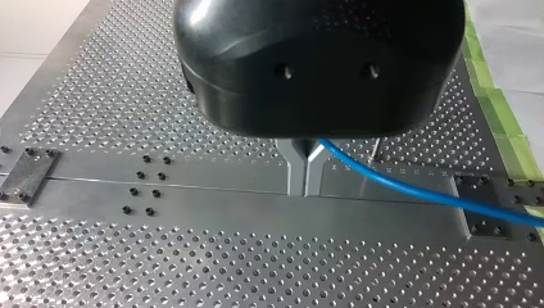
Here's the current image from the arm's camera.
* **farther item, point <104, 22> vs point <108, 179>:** point <104, 22>
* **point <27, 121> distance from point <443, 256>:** 64.3 centimeters
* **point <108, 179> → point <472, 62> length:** 68.2 centimeters
